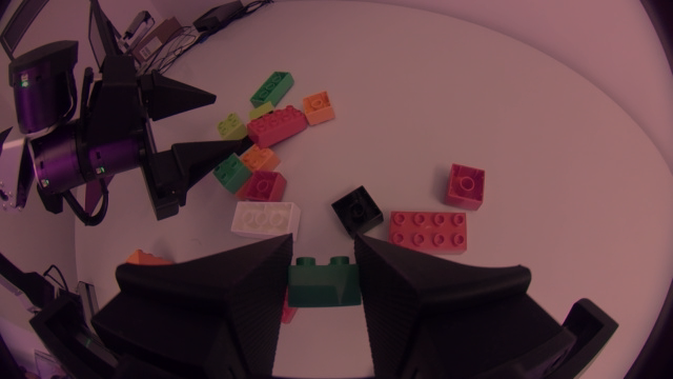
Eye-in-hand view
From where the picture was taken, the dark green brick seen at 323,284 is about 10.1 centimeters away.
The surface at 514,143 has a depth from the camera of 19.6 centimeters.
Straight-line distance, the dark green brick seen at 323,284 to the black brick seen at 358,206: 10.3 centimeters.
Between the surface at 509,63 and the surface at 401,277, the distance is 37.2 centimeters.
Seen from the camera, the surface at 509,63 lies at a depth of 24.8 centimeters.
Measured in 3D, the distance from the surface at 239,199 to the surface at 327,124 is 13.4 centimeters.
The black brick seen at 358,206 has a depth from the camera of 19.8 centimeters.
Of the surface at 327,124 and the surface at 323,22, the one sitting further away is the surface at 323,22.
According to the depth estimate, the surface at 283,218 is 20.9 centimeters from the camera.
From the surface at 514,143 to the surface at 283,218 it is 25.1 centimeters.
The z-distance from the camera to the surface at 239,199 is 26.1 centimeters.
